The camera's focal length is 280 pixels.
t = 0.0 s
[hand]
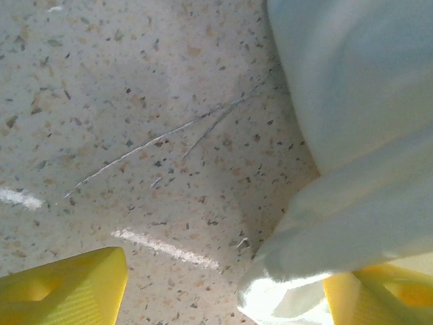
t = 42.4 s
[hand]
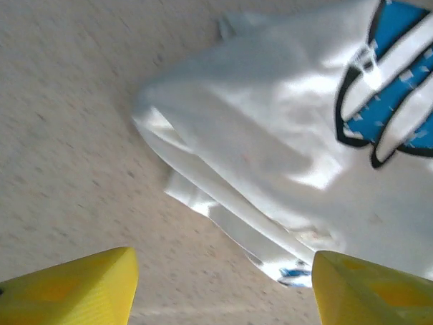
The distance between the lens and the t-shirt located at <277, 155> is 180 mm.
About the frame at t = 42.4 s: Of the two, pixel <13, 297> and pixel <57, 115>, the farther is pixel <57, 115>.
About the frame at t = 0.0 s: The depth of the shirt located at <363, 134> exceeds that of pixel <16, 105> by 23 mm.
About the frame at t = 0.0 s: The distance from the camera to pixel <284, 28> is 115 mm.
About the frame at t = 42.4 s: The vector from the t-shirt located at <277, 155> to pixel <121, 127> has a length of 131 mm.
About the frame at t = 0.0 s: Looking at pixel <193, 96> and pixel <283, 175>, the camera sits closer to pixel <193, 96>.
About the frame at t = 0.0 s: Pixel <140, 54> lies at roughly 104 mm from the camera.
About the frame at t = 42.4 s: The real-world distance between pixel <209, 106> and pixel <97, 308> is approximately 130 mm.
